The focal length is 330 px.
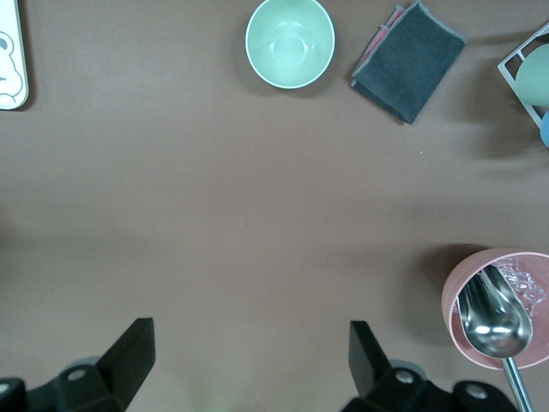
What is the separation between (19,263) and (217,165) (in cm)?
39.5

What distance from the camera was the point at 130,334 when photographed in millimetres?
131

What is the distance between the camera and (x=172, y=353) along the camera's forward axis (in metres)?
0.615

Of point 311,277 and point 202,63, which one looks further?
point 311,277

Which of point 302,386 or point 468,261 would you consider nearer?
point 468,261

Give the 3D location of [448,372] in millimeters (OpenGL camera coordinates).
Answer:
(323, -310, -619)

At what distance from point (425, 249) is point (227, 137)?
1.245 ft

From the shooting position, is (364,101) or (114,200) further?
(114,200)

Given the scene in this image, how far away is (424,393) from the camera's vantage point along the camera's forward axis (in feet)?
0.323

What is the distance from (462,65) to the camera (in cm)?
49.4

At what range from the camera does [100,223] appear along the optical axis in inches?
21.94

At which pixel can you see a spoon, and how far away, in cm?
(497,308), 51.9 cm

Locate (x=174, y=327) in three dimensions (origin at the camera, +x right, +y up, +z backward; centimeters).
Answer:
(-18.6, -21.9, -60.2)

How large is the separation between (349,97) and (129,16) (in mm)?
346

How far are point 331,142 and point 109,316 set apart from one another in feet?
1.634

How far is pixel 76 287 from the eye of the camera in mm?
585

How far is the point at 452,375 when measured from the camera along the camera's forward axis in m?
0.621

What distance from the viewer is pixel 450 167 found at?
20.89 inches
